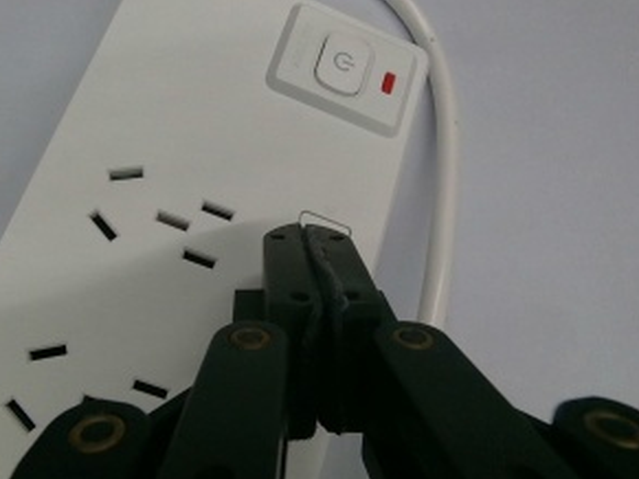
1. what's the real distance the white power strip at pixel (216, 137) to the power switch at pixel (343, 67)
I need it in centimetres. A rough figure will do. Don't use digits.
Four centimetres.
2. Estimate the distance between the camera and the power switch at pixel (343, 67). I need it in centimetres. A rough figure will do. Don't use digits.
Thirteen centimetres.
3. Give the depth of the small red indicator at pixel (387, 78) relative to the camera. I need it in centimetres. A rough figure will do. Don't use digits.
Thirteen centimetres.
